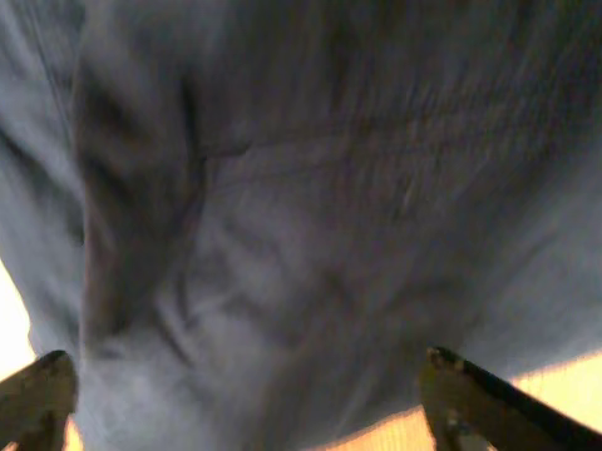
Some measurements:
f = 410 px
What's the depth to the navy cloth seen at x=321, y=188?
approximately 5.4 inches

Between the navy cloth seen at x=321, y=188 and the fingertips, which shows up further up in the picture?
the navy cloth seen at x=321, y=188

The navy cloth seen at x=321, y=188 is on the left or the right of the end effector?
right

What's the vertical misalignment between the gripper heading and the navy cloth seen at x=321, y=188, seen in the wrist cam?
0.9 inches up

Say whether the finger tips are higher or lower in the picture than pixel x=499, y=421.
higher

